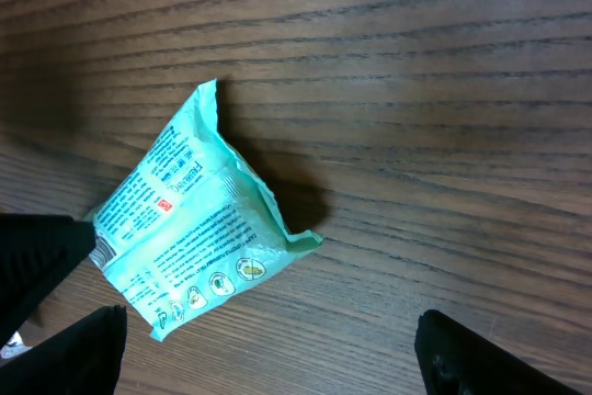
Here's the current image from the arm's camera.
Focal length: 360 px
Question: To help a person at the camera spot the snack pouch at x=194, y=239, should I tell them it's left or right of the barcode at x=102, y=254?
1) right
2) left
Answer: 1) right

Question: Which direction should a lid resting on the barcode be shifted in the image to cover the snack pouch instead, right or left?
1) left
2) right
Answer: 2) right

